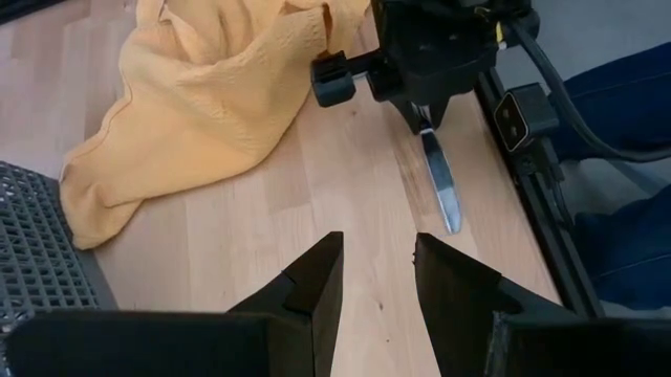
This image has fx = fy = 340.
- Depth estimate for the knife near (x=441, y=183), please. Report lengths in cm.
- 32.5cm.
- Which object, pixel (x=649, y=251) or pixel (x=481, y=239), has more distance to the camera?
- Pixel (x=649, y=251).
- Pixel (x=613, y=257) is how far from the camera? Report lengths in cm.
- 52.8cm.
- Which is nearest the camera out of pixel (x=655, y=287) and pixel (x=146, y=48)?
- Pixel (x=146, y=48).
